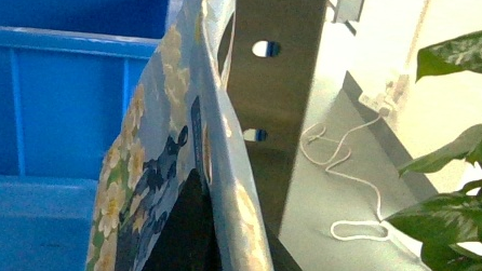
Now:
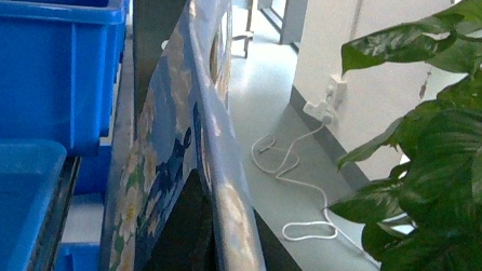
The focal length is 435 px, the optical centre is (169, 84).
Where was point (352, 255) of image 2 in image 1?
[406, 259]
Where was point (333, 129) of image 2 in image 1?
[391, 121]
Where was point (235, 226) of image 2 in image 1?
on the gripper
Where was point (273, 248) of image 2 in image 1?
on the gripper
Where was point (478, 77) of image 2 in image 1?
out of view
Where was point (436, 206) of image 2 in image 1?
out of view
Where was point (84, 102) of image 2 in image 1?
hidden
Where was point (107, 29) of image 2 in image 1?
hidden
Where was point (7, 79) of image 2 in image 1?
[52, 115]
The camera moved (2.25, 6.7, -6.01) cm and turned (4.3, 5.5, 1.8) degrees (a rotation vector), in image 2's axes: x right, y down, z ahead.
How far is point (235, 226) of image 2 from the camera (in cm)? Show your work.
Same point in image 1: it moves with the camera, so can't triangulate
Depth by eye ≈ 7.6 cm
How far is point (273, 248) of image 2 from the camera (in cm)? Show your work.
Same point in image 1: it moves with the camera, so can't triangulate
Depth by eye ≈ 7.2 cm
